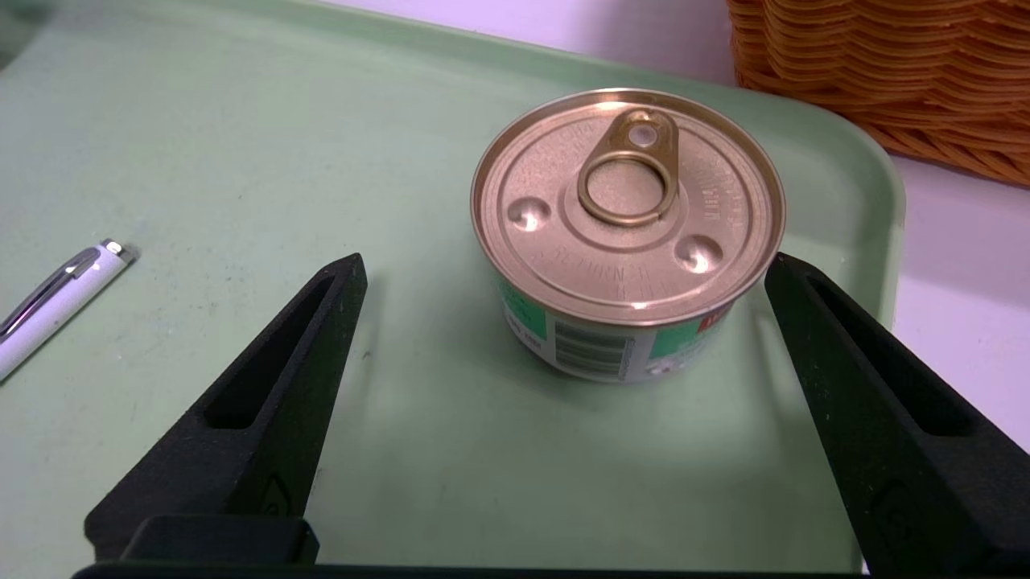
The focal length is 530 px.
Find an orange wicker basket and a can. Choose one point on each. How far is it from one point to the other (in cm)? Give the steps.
Orange wicker basket: at (913, 65), depth ≈ 13.1 cm
Can: at (631, 215), depth ≈ 11.0 cm
Gap across the image ≈ 8.7 cm
Depth gap = 13.1 - 11.0 = 2.1 cm
Total distance = √(gap across the image² + depth gap²) = √(8.7² + 2.1²) = 8.9 cm
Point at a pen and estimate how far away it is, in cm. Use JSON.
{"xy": [87, 272], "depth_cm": 15.5}
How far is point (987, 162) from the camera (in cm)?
15.3
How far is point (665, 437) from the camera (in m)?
0.133
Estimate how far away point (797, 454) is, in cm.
13.0
